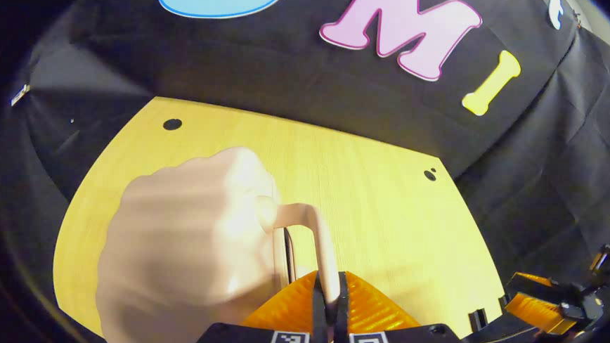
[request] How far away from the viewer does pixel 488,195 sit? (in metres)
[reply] ~0.821 metres
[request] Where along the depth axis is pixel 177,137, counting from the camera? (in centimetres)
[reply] ~49.9 centimetres
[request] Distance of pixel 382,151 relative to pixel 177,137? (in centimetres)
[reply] ~63.4 centimetres
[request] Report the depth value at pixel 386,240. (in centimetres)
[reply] ~47.8 centimetres
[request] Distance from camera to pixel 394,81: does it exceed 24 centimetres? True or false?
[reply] True
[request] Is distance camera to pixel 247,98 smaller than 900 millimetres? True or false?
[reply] True
